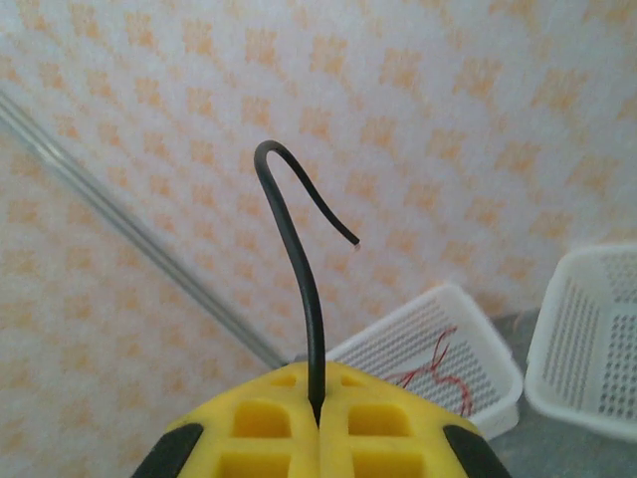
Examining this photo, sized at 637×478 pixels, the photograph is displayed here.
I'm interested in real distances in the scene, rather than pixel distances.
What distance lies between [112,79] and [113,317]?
0.445m

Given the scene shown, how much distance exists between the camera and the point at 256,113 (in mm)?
589

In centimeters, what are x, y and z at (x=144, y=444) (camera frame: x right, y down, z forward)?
(-33.9, 39.8, 73.5)

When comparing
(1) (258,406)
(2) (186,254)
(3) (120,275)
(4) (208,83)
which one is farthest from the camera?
(2) (186,254)

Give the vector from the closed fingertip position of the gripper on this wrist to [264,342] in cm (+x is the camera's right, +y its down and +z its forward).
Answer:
(-15.0, 23.7, 90.4)

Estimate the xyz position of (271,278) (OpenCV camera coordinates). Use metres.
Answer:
(-0.110, 0.091, 0.835)

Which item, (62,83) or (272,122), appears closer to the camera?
(272,122)

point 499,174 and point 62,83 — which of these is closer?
point 499,174

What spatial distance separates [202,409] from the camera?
68 mm

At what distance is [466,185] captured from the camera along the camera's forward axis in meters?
0.562

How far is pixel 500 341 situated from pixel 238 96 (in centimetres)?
51.5

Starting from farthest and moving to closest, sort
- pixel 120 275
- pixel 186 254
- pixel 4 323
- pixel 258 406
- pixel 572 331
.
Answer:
pixel 186 254
pixel 120 275
pixel 4 323
pixel 572 331
pixel 258 406

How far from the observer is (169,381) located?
81.0cm

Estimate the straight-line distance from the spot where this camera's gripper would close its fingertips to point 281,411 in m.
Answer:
0.025

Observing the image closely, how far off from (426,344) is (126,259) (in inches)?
25.04

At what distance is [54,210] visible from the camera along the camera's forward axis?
2.446 ft

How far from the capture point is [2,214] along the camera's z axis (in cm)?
68.1

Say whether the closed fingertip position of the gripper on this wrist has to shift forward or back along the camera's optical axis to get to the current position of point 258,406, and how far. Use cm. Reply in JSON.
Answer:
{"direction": "back", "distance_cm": 2.3}

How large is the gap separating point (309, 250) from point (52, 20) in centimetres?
55.0

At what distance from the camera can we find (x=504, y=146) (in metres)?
0.511

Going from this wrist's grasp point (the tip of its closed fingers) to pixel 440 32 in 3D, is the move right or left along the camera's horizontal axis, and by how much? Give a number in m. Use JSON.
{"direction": "right", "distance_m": 0.136}

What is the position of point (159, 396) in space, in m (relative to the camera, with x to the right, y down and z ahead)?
(-0.331, 0.327, 0.784)

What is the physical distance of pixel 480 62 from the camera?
0.456m

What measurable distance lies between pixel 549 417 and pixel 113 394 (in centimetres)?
72.9

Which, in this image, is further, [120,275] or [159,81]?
[120,275]

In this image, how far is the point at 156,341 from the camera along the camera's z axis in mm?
817

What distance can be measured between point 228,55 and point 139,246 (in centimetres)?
48.7
